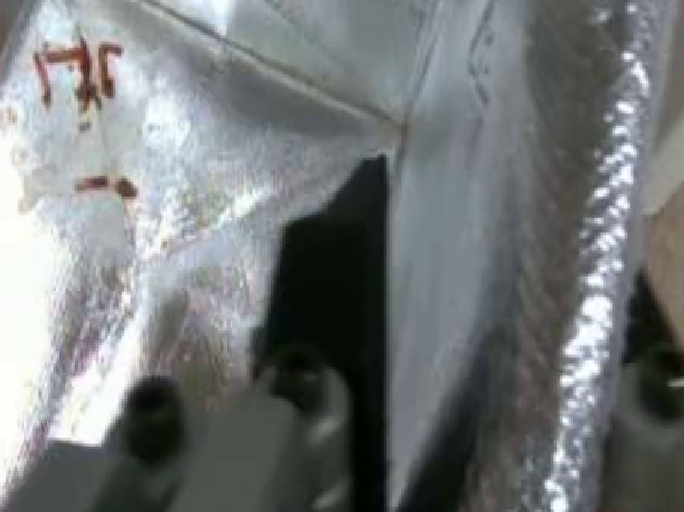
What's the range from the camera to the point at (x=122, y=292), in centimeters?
around 31cm

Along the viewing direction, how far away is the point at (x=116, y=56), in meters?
around 0.34m

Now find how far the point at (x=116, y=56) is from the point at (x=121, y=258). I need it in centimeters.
around 7cm

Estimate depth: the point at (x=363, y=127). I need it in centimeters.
around 33cm

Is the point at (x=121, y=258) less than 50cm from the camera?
yes

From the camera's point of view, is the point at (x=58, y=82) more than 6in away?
yes

